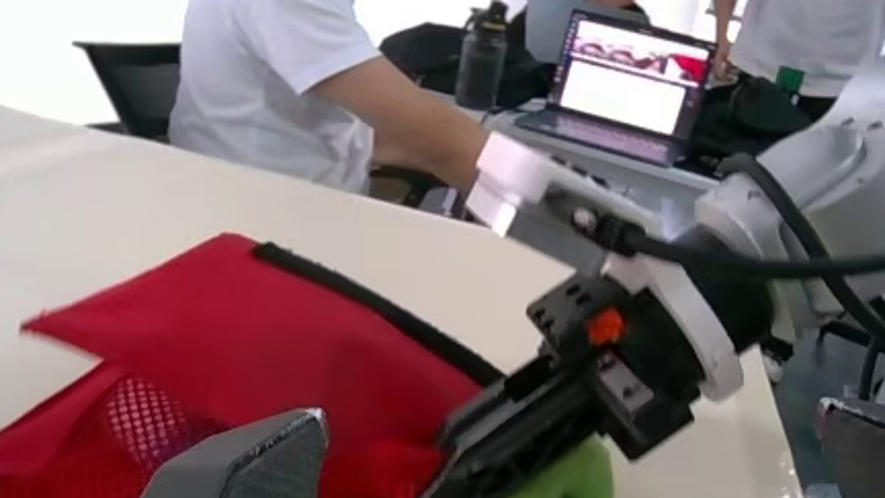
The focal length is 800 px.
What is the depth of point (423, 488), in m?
0.28
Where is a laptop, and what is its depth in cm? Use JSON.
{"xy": [631, 80], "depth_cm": 140.3}
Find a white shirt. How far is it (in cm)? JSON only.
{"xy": [273, 29], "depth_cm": 91.4}
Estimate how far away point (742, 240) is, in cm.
27.3
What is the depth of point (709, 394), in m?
0.27
